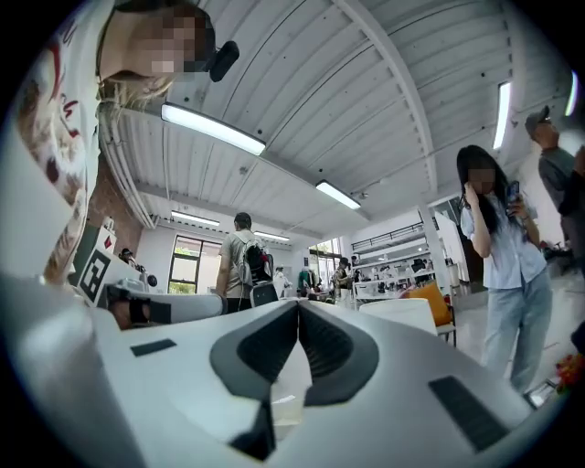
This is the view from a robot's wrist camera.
Compared with point (x=347, y=159), is point (x=237, y=190) closer to the camera?
Answer: Nope.
camera to point (x=410, y=208) distance pls
Give it in m. Just the number.
Answer: 3.03
Which is the more distant of point (x=207, y=259) and point (x=365, y=116)?
Answer: point (x=207, y=259)
Is point (x=239, y=130) or point (x=293, y=147) the nearer one?
Answer: point (x=239, y=130)
